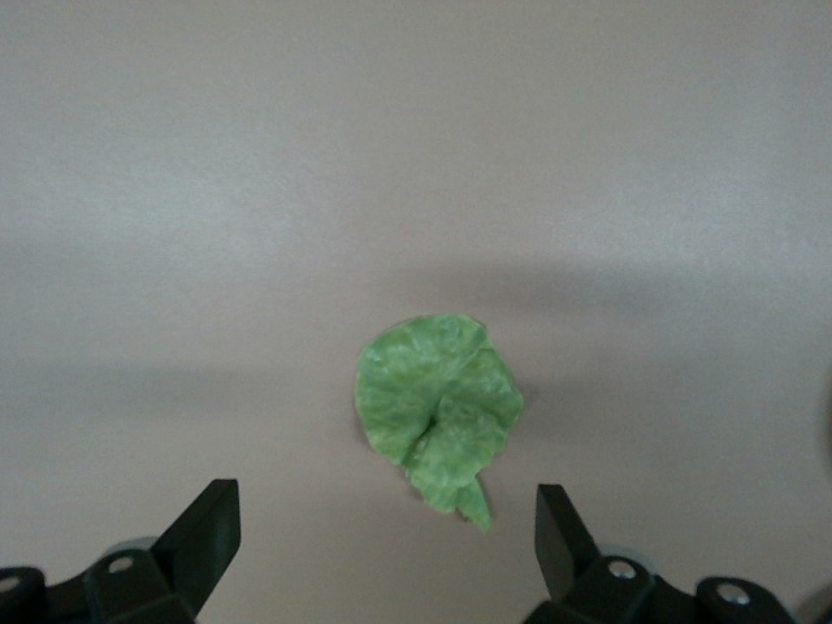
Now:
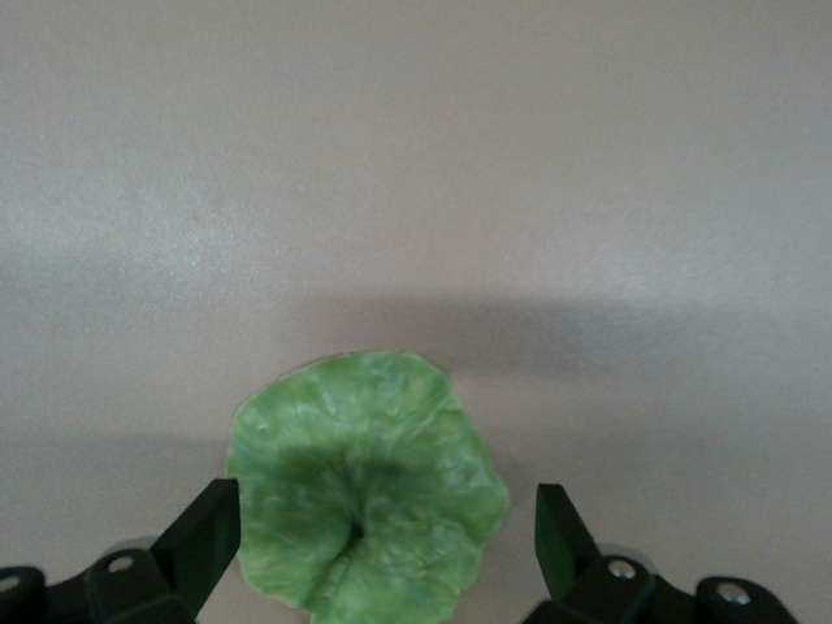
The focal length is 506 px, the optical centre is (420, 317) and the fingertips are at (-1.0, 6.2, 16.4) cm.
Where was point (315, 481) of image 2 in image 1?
[408, 391]
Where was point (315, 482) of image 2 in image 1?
[408, 392]
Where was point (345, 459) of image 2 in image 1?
[426, 378]
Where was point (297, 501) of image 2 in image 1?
[398, 402]
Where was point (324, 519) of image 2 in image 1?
[414, 412]
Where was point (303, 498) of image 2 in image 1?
[402, 401]
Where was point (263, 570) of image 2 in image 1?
[381, 439]
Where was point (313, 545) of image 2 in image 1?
[409, 427]
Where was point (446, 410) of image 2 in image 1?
[484, 348]
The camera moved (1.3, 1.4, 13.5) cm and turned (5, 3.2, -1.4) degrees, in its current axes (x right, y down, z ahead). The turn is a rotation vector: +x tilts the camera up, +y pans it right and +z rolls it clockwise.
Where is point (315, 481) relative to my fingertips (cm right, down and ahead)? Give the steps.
Match in image 1: (408, 391)
Lens distortion: small
Without the rotation = (408, 391) rotated by (-5, -3.2, 1.4) degrees = (377, 436)
Shift in x = 377 - 315 = 62 px
Pixels from centre = 377 - 420 = -43 px
Depth = (focal length * move right - pixels from centre * move ahead) / shift = (506 * 1.3 - (-43) * 13.5) / 62 = (657.8 - (-580.5)) / 62 = 1238.3 / 62 = 20.0 cm
Right of the camera = (x - centre x) * depth / focal length = (315 - 420) * 20.0 / 506 = -4.2 cm
Down from the camera = (y - centre y) * depth / focal length = (481 - 317) * 20.0 / 506 = 6.5 cm
Offset = (right, down, depth) - fingertips = (-4.2, 6.5, 20.0) - (-1.0, 6.2, 16.4) = (-3.2, 0.3, 3.6) cm
Would the fingertips close on that exact spot? no
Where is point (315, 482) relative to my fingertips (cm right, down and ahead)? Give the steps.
Match in image 1: (408, 392)
Lens distortion: small
Without the rotation = (408, 392) rotated by (-5, -3.2, 1.4) degrees = (377, 437)
Shift in x = 377 - 315 = 62 px
Pixels from centre = 377 - 420 = -43 px
Depth = (focal length * move right - pixels from centre * move ahead) / shift = (506 * 1.3 - (-43) * 13.5) / 62 = (657.8 - (-580.5)) / 62 = 1238.3 / 62 = 20.0 cm
Right of the camera = (x - centre x) * depth / focal length = (315 - 420) * 20.0 / 506 = -4.2 cm
Down from the camera = (y - centre y) * depth / focal length = (482 - 317) * 20.0 / 506 = 6.5 cm
Offset = (right, down, depth) - fingertips = (-4.2, 6.5, 20.0) - (-1.0, 6.2, 16.4) = (-3.2, 0.3, 3.6) cm
Would the fingertips close on that exact spot? no
